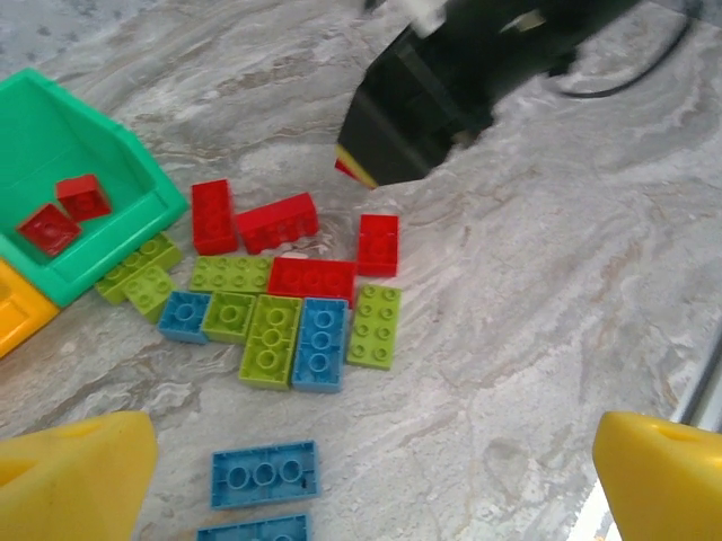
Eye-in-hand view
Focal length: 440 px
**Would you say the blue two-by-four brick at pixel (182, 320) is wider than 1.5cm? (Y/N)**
Y

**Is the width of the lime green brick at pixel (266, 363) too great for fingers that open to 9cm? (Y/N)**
N

